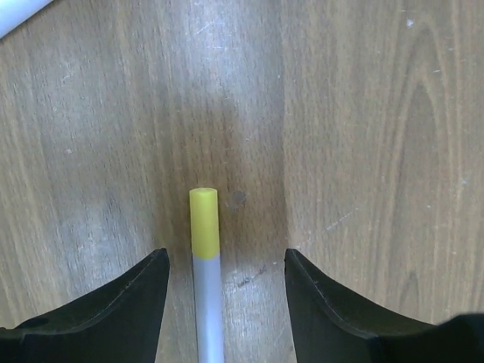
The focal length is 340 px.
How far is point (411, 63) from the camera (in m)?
0.154
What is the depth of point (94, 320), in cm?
7.7
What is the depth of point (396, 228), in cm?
17.5
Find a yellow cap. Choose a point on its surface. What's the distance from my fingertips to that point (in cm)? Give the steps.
Where the fingertips would meet: pixel (225, 257), depth ≈ 14.9 cm
Yellow cap: pixel (205, 224), depth ≈ 15.3 cm
Forward = object depth - fingertip depth = 15.3 - 14.9 = 0.4 cm
Right of the fingertips ≈ -0.9 cm
Down from the fingertips ≈ -1.4 cm
Straight-line distance = √(forward² + right² + down²) = √(0.4² + (-0.9)² + (-1.4)²) = 1.7 cm
